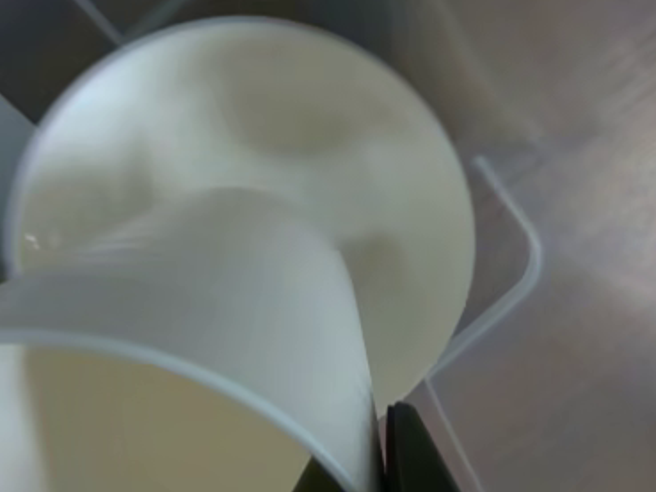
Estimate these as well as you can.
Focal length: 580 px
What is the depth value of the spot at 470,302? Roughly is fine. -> The depth is 24 centimetres.
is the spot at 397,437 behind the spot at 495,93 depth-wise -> Nope
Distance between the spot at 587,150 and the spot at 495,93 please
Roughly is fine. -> About 5 centimetres.
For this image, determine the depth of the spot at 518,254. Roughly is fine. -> Looks like 24 centimetres.
